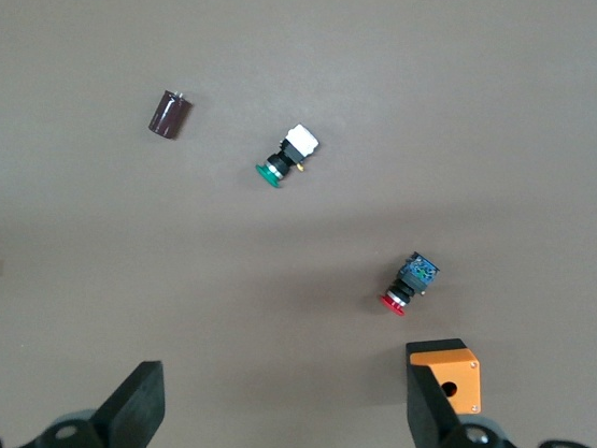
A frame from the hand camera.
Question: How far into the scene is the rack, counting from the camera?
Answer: not visible

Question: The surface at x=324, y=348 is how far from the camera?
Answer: 56.5cm

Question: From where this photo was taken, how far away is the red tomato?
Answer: not in view

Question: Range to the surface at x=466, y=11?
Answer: 48.3cm

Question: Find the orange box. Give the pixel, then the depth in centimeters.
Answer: x=449, y=369, 49.5cm

